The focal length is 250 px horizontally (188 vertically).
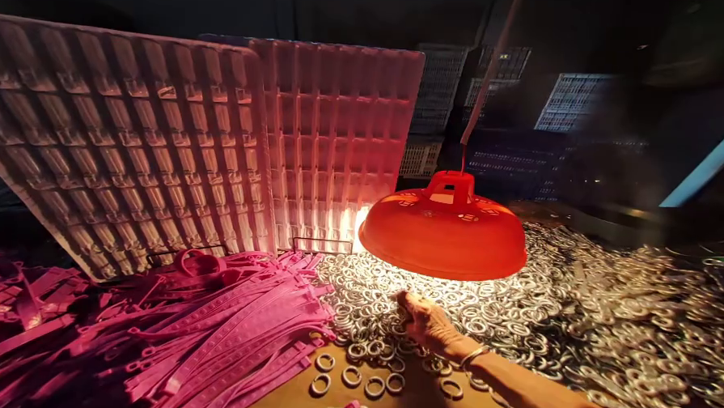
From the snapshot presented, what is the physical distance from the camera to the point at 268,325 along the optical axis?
394 millimetres

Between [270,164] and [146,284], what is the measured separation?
447 millimetres

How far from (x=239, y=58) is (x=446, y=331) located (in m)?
0.690

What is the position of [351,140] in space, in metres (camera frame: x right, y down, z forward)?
(-0.022, -0.167, 0.507)

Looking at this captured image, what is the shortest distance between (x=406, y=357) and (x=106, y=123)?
2.188ft

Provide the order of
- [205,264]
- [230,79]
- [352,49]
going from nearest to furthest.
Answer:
1. [230,79]
2. [352,49]
3. [205,264]

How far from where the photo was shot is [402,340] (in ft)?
1.419

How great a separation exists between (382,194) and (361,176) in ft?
0.255

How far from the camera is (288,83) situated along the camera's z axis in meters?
0.440

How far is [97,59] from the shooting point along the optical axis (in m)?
0.307

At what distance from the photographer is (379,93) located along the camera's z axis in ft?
1.569

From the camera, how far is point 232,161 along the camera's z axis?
0.463 m

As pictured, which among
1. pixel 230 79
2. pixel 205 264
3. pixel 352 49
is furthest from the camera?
pixel 205 264

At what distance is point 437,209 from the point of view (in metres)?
0.403

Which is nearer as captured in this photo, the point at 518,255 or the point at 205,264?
the point at 518,255

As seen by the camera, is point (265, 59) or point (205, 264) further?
point (205, 264)

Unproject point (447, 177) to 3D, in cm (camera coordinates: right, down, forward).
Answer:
(13.6, -5.5, 42.0)

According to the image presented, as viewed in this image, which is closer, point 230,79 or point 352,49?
point 230,79

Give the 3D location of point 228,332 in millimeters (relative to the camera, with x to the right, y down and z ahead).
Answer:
(-202, 257, 355)

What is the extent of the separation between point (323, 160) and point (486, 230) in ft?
1.133

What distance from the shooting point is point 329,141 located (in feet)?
1.648

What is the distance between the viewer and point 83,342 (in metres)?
0.331

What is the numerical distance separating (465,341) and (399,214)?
32.7 centimetres
